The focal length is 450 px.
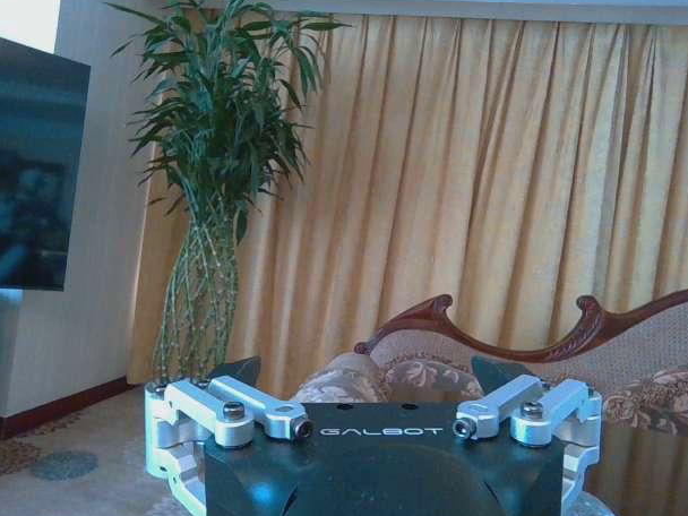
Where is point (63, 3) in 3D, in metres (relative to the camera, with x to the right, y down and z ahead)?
(-1.249, -1.134, 1.985)

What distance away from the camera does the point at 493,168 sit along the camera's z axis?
238.3 cm

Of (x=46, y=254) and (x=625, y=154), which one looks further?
(x=625, y=154)

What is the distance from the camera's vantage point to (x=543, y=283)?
2286 mm

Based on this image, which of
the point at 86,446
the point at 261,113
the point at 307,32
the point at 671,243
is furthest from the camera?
the point at 307,32

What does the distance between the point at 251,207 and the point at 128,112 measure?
0.849 meters

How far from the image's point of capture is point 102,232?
7.816ft

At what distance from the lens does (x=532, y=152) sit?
2.326 meters

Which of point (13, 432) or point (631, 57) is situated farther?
point (631, 57)

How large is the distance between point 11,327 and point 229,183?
1.173 meters

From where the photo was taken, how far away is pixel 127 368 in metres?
2.690

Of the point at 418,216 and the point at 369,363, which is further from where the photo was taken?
the point at 418,216

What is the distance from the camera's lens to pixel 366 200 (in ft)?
8.149

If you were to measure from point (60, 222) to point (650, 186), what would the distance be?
275.1 cm

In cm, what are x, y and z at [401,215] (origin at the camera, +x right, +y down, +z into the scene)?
(31.3, -23.3, 245.4)

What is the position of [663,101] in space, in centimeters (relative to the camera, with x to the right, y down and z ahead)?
(160.6, -78.9, 222.7)

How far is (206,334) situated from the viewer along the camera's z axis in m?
1.994

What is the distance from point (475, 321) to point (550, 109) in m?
1.185

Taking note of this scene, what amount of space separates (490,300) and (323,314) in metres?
0.919

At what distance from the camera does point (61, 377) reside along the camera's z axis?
7.355ft

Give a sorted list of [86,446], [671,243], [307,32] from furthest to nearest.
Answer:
1. [307,32]
2. [671,243]
3. [86,446]

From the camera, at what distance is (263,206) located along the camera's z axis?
2.539 m

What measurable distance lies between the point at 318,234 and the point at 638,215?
1.667m
